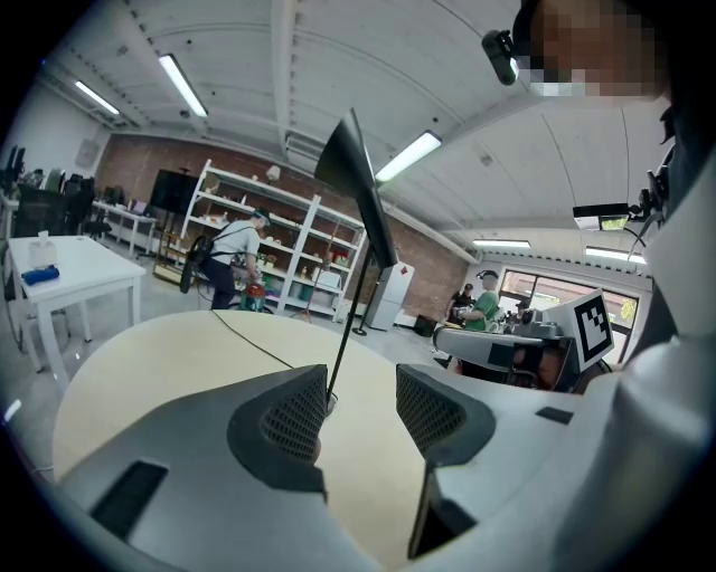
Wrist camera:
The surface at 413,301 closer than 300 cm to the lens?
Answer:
no
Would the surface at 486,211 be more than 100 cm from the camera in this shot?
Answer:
yes
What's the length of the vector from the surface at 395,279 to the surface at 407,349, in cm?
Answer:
137.2 cm
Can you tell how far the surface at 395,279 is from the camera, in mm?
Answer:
3336 mm
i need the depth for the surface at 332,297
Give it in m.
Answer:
3.481 m
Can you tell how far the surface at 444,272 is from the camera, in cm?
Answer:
449.5 cm
